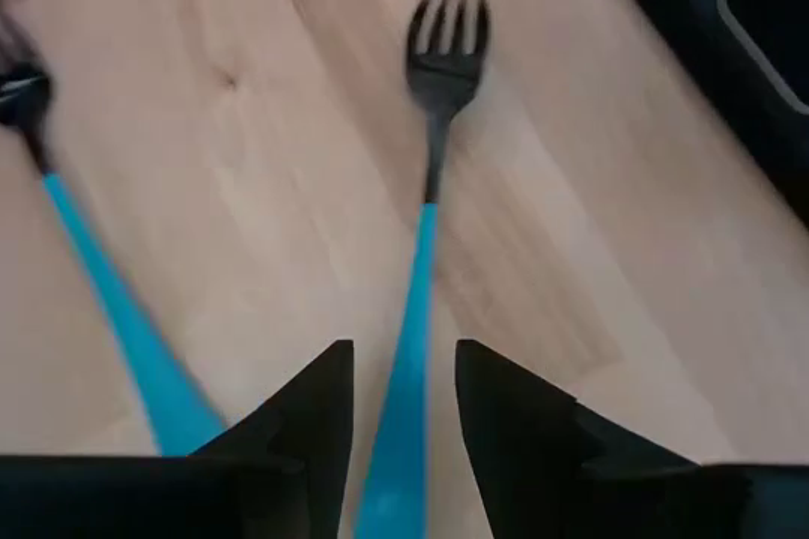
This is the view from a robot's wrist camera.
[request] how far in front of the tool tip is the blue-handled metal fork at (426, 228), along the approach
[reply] 3.6 centimetres.
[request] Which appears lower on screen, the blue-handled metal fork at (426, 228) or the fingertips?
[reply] The fingertips.
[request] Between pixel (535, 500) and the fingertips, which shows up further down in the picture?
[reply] Pixel (535, 500).
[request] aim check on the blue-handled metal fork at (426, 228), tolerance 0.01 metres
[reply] No.
